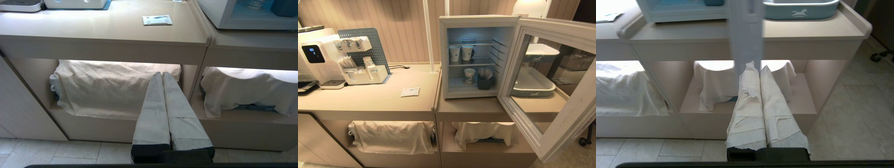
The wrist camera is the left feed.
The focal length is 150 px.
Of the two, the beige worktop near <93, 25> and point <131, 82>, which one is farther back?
point <131, 82>
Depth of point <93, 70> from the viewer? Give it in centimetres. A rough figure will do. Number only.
90
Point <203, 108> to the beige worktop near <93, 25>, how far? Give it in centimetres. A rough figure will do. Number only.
76
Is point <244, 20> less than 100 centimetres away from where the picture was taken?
Yes
